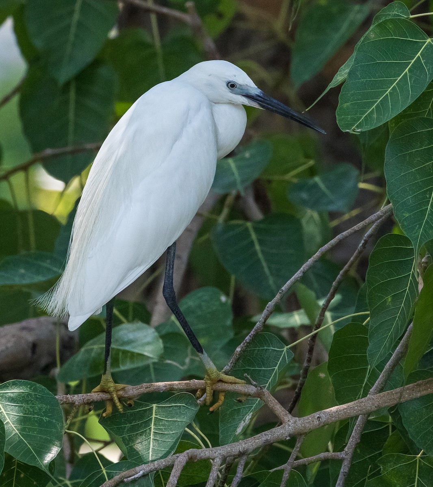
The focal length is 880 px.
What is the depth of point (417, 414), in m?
0.651
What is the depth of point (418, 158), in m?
0.634
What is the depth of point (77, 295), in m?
0.770
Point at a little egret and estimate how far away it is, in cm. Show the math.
Location: (154, 195)
Opposite edges: (95, 389), (220, 61)
Apparent size = √((220 - 95)² + (389 - 61)²) = 351 px
Actual size ≈ 32.0 cm
Depth = focal length · actual size / apparent size = 880 · 32.0 / 351 = 80.2 cm
